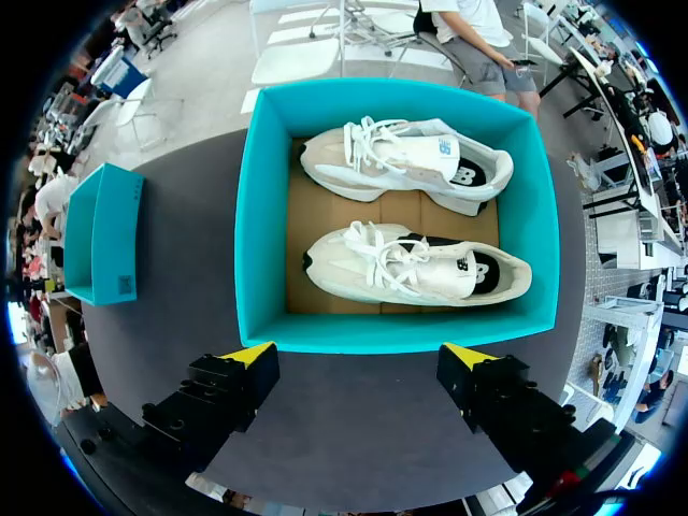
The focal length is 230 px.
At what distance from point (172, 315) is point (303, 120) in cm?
44.0

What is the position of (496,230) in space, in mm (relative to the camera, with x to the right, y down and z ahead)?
(234, -58, 335)

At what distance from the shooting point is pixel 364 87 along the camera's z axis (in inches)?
8.21

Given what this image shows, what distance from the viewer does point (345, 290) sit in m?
0.271

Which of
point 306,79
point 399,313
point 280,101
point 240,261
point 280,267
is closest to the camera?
point 240,261

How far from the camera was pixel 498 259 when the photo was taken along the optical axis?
264mm

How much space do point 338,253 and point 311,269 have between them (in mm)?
40

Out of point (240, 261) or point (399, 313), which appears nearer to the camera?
point (240, 261)

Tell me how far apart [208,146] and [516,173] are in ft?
1.829

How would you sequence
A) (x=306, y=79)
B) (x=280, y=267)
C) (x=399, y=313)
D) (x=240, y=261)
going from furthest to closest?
(x=306, y=79)
(x=399, y=313)
(x=280, y=267)
(x=240, y=261)

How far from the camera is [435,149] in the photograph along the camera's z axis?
0.229m

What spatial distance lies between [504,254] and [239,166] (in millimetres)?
440

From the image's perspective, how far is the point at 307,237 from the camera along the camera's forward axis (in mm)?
331

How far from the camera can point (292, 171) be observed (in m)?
0.329

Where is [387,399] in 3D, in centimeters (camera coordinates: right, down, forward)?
(4.9, 23.5, 34.2)

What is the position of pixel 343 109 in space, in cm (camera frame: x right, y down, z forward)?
(-2.2, -21.0, 25.4)

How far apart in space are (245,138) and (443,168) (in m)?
0.348

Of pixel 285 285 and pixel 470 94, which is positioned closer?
pixel 470 94

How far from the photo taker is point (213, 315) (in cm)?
33.8

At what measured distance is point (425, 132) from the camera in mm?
236

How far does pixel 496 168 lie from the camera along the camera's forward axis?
239 mm

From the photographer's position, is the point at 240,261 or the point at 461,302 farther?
the point at 461,302

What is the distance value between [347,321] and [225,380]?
227mm
